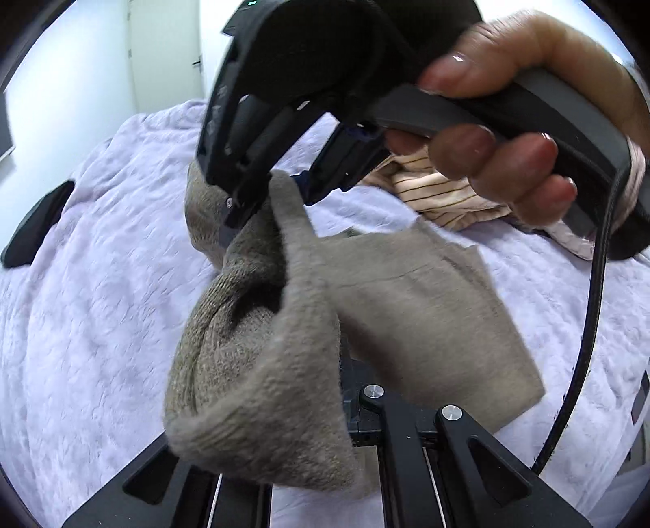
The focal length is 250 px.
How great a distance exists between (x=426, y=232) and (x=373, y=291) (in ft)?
0.477

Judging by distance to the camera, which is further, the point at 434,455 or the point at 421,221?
the point at 421,221

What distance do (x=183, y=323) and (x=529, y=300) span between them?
49.4cm

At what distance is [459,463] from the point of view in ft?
0.145

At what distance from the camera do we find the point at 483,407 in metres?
0.195

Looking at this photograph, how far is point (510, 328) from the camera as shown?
255 mm

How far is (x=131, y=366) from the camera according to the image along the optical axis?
209mm

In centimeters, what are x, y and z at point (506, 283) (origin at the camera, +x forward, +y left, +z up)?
(31.6, -28.0, -1.5)

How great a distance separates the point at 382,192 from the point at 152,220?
1.377 feet

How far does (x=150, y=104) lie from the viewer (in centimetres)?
154.5

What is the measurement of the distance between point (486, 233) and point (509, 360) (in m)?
0.247

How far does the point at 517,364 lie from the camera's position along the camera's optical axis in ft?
0.735

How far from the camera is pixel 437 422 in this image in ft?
0.207

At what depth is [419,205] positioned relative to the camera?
38.6cm

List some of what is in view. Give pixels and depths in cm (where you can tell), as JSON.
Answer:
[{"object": "cream striped garment", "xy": [439, 191], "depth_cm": 34.6}, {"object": "grey-brown knitted garment", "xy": [414, 301], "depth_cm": 28.0}, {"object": "lilac blanket", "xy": [102, 305]}]

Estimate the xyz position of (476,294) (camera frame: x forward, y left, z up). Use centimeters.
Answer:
(28.4, -19.5, -2.7)

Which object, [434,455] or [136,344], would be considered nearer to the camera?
[434,455]

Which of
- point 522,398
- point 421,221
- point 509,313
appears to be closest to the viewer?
point 522,398
